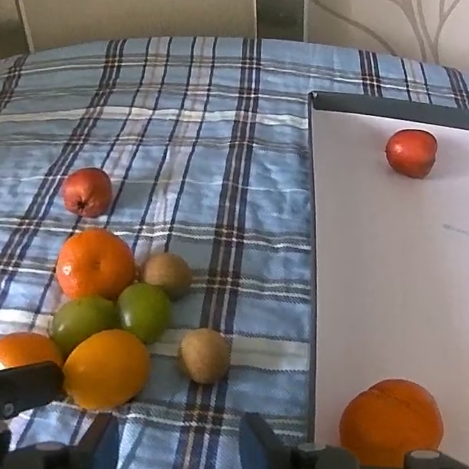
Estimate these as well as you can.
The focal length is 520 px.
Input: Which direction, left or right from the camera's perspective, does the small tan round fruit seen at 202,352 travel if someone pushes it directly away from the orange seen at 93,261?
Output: right
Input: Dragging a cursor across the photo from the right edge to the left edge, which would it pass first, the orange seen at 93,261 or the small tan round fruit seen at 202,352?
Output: the small tan round fruit
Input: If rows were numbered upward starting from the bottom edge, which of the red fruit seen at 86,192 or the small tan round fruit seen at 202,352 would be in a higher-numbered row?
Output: the red fruit
